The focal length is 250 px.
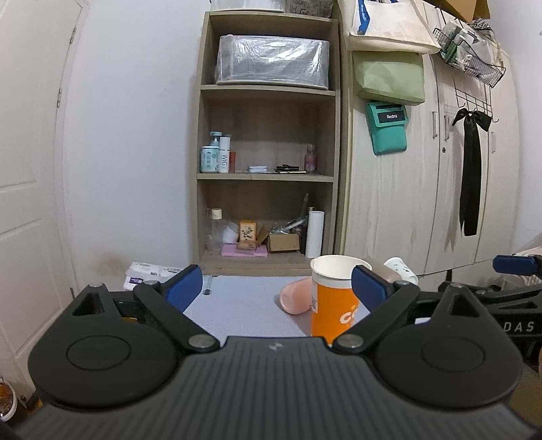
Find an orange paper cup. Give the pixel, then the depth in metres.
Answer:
(334, 301), 0.321 metres

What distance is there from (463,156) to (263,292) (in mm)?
939

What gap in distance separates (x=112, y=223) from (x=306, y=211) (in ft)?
3.262

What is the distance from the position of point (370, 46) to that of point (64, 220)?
159.5cm

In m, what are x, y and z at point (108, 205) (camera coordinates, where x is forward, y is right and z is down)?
(1.113, -0.864, -0.011)

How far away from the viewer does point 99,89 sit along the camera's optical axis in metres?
0.990

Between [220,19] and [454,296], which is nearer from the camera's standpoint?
[454,296]

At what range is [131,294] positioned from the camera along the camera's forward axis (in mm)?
85

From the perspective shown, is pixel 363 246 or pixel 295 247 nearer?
pixel 363 246

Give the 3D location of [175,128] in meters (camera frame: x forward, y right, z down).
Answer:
(1.091, -0.467, -0.374)

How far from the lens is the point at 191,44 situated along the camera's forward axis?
1018 mm

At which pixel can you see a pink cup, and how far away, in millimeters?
(296, 297), 431 millimeters

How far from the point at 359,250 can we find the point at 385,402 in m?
0.854

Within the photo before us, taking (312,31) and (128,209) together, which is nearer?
(312,31)

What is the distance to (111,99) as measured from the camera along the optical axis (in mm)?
1016

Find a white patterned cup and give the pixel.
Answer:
(401, 270)

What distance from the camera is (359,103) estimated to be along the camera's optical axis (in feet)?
2.441

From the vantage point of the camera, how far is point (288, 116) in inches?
41.84

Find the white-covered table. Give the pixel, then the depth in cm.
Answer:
(244, 304), 46.9 cm

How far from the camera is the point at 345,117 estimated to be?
30.85 inches

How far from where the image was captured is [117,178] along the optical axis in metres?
1.097
